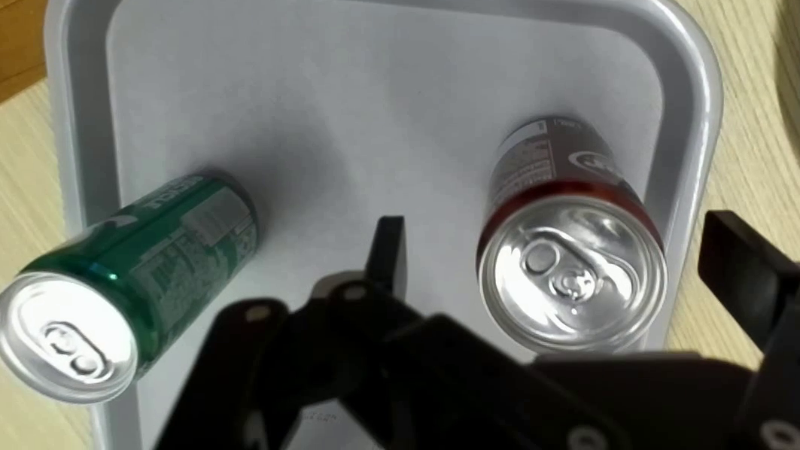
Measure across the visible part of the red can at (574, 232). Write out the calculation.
Actual size ≈ 5.0 cm
Endpoints: (482, 233), (658, 232)
Size in the image = √((658 - 482)² + (233 - 232)²) = 176 px
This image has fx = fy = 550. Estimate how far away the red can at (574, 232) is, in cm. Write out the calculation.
Depth = focal length · actual size / size in the image = 550 · 5.0 / 176 = 15.6 cm
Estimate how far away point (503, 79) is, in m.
0.24
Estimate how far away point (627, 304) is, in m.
0.15
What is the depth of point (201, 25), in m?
0.25
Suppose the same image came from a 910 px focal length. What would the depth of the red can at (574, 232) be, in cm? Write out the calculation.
Depth = focal length · actual size / size in the image = 910 · 5.0 / 176 = 25.9 cm
